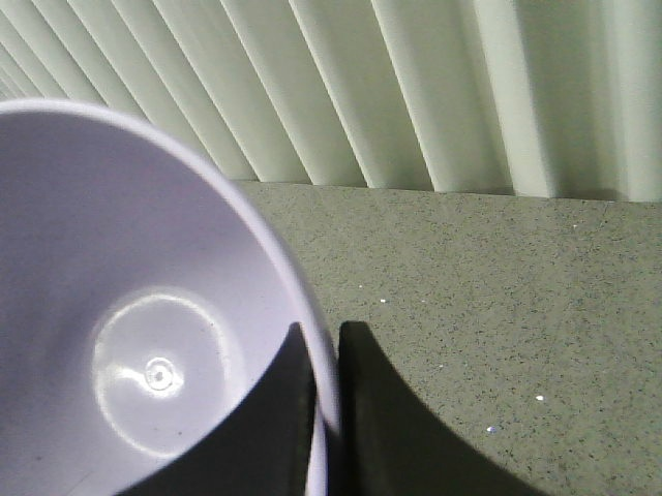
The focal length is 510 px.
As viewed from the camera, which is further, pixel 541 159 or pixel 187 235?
pixel 541 159

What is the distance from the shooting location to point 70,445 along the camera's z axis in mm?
176

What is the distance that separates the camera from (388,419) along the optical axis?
7.8cm

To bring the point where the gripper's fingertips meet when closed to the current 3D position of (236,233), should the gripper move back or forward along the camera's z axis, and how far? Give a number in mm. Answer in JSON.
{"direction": "forward", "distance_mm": 36}

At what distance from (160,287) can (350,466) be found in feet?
0.385

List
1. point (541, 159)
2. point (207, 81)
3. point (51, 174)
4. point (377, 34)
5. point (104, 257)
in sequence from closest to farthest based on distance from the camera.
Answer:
point (51, 174), point (104, 257), point (541, 159), point (377, 34), point (207, 81)

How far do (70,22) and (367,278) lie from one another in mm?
763

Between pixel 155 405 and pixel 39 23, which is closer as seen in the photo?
pixel 155 405

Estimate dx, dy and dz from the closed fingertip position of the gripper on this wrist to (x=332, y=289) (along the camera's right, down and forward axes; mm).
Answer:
(2, 52, 605)

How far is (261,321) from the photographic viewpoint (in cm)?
16.7

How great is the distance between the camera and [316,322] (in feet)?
0.374

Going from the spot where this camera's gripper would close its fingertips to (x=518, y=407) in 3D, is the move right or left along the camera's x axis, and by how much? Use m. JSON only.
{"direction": "right", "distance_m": 0.178}

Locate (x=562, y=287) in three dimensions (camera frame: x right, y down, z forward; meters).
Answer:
(0.259, 0.063, 0.582)

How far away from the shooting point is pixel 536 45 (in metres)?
0.553

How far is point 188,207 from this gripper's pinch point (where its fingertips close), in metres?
0.068

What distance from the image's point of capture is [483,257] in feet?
2.181

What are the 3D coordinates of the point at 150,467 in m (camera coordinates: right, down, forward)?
(-0.061, 0.080, 0.177)

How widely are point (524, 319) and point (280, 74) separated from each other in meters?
0.515

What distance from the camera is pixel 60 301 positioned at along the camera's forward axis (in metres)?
0.183

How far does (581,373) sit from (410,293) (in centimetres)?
22.4

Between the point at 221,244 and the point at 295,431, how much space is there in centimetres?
9.7

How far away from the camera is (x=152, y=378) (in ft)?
0.608

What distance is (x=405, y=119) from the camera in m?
0.789

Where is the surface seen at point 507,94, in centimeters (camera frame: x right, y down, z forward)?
(21.3, -16.7, 62.6)

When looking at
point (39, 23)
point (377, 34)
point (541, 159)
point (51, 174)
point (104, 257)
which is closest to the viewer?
point (51, 174)

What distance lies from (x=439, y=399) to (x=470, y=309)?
4.81 inches

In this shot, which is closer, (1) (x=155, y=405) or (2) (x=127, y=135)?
(2) (x=127, y=135)
